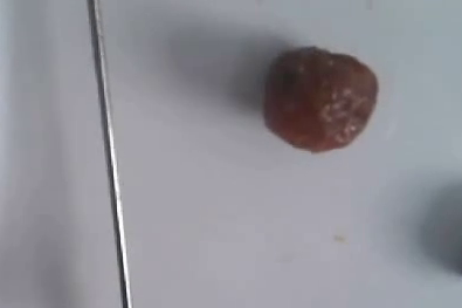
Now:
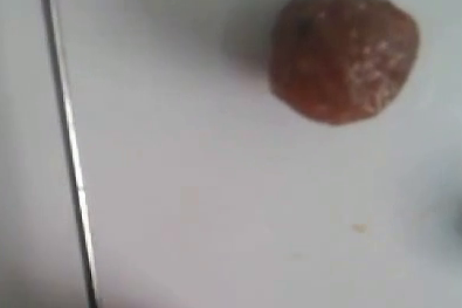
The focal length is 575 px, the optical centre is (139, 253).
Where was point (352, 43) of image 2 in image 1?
[324, 90]
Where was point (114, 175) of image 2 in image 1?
[143, 189]
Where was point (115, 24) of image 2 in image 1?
[147, 74]
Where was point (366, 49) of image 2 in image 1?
[334, 95]
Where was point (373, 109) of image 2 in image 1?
[344, 140]
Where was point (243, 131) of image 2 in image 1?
[245, 157]
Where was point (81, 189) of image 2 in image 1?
[118, 198]
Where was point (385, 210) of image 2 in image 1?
[360, 222]
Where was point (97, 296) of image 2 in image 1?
[128, 287]
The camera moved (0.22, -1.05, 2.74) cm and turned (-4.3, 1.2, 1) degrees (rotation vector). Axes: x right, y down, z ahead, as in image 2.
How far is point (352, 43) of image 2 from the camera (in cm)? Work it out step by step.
In image 1: (324, 90)
Lens distortion: small
With the camera's turn undone = (324, 90) rotated by (4.3, -1.2, -1) degrees = (312, 40)
Disparity in x = 312 - 352 = -40 px
Pixels from centre = 312 - 139 = 173 px
Depth = (focal length * move right - pixels from centre * move ahead) / disparity = (575 * 0.22 - 173 * 2.74) / (-40) = (126.5 - 474.02) / (-40) = -347.52 / (-40) = 8.7 cm
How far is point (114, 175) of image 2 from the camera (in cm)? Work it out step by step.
In image 1: (143, 189)
Lens distortion: small
With the camera's turn undone = (143, 189) rotated by (4.3, -1.2, -1) degrees = (129, 145)
Disparity in y = 145 - 175 = -30 px
Pixels from centre = 145 - 253 = -108 px
Depth = (focal length * move down - pixels from centre * move ahead) / disparity = (575 * (-1.05) - (-108) * 2.74) / (-30) = (-603.75 - (-295.92)) / (-30) = -307.83 / (-30) = 10.3 cm
